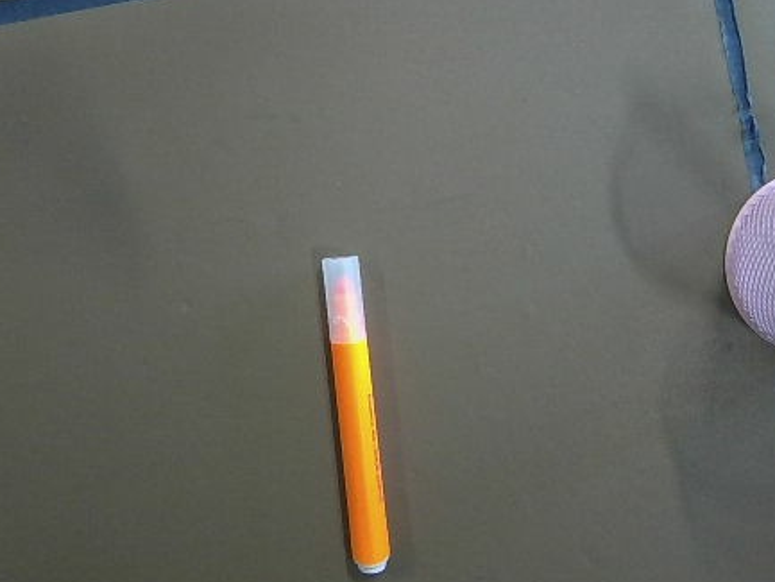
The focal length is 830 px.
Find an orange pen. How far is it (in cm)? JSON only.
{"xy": [342, 273], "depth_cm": 35.3}
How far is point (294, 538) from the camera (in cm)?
35.5
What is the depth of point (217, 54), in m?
0.355
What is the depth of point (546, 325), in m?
0.366
